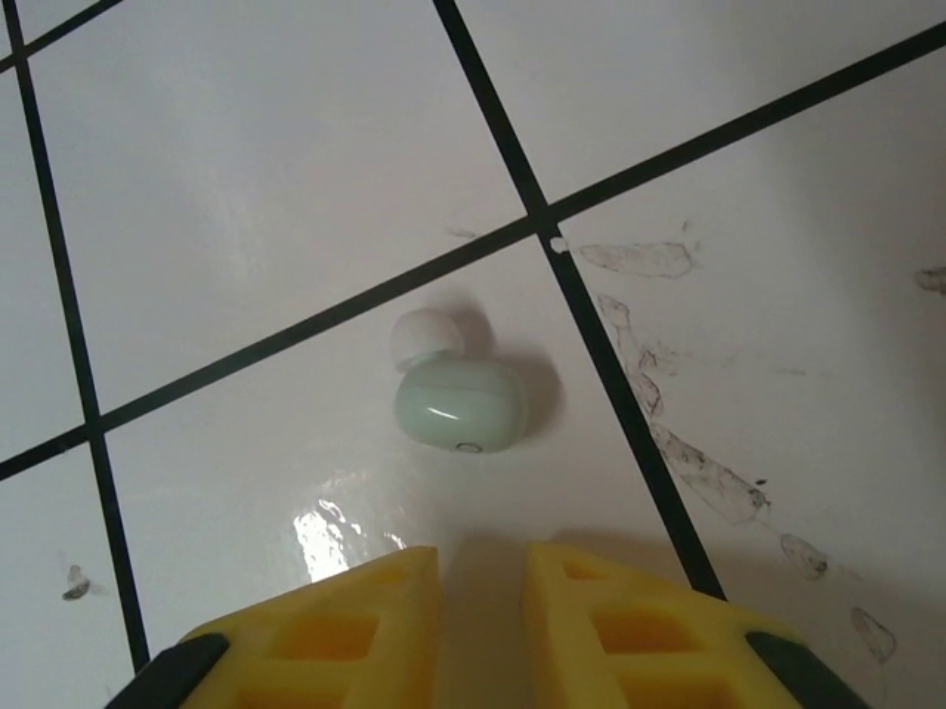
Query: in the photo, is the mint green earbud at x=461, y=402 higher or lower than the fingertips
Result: Higher
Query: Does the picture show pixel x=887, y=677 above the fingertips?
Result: No
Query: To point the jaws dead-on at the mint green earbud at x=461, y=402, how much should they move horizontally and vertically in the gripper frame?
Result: Left: 0.4 cm, up: 2.6 cm
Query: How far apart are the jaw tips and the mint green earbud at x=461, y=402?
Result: Approx. 2.8 cm
